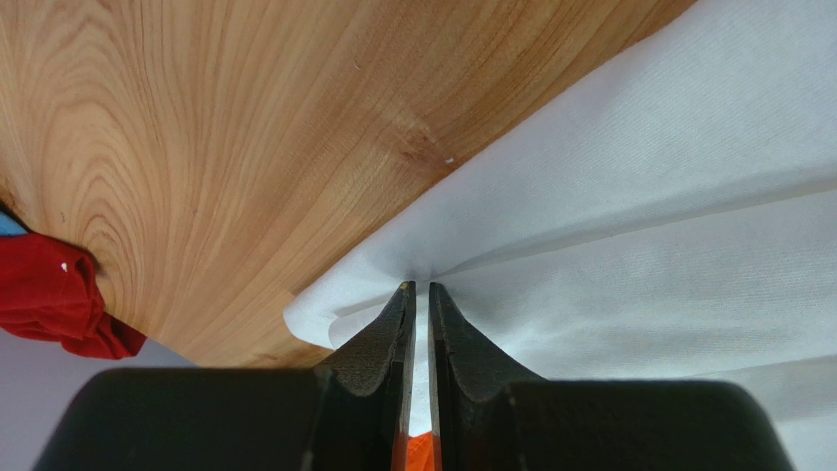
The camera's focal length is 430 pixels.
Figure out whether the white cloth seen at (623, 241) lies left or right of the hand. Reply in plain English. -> From what I can see, right.
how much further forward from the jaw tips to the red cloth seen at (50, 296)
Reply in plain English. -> Still 5.3 cm.
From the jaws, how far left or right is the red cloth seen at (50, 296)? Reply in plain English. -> Probably 22.5 cm left.
